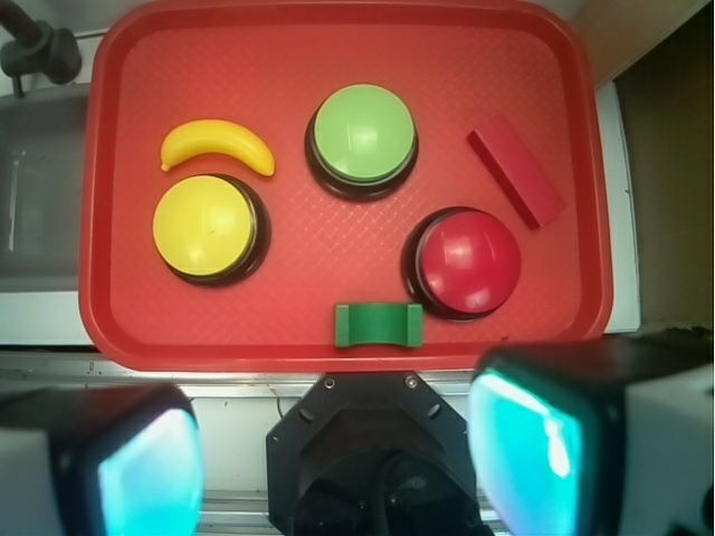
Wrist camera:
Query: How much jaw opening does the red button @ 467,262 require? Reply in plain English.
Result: Probably around 0.074 m.
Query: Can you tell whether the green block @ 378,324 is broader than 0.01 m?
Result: yep
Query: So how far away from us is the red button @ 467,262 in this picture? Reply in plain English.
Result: That's 0.252 m.
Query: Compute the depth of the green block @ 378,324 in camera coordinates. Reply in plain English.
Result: Depth: 0.274 m.
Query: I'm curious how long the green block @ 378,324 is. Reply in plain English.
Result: Roughly 0.061 m.
